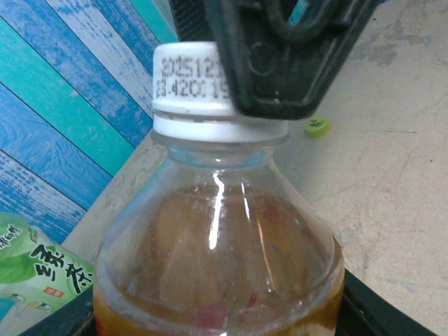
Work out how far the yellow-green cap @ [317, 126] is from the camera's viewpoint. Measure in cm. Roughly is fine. approximately 36 cm
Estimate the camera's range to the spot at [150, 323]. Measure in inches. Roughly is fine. approximately 2 in
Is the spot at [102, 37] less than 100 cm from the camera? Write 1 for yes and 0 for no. 1
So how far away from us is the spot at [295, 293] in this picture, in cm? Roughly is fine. approximately 6 cm
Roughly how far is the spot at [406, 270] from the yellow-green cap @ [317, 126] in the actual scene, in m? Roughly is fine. approximately 0.20 m
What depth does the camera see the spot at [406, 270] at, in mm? approximately 204 mm
